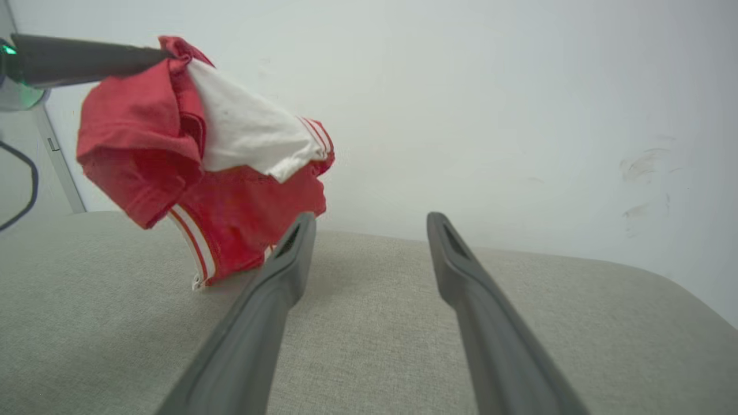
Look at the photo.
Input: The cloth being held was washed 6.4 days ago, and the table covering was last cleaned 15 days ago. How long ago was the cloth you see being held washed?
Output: It was washed 6.4 days ago.
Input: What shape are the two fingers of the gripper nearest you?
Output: They are long and narrow, with rounded tips.
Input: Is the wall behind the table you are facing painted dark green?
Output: No, the wall is white.
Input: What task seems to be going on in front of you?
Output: A robot arm seems to be lifting or handling a piece of clothing above a flat surface.
Input: Estimate how far the surface at (x=392, y=295) lies from the surface at (x=635, y=338) in the physical scene.
Output: Around 25.0 cm
